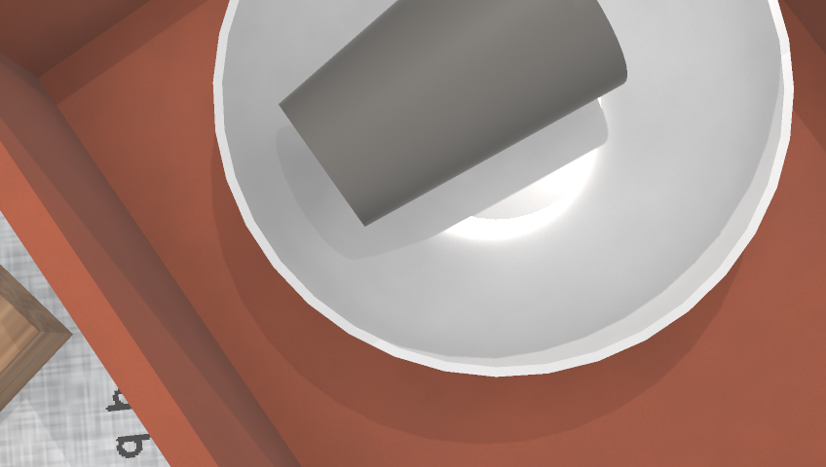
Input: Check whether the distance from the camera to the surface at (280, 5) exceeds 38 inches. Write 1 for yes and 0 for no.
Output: 0
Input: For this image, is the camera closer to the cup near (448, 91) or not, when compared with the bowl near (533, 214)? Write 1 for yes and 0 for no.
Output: 1
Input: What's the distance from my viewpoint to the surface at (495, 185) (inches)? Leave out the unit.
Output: 17.5
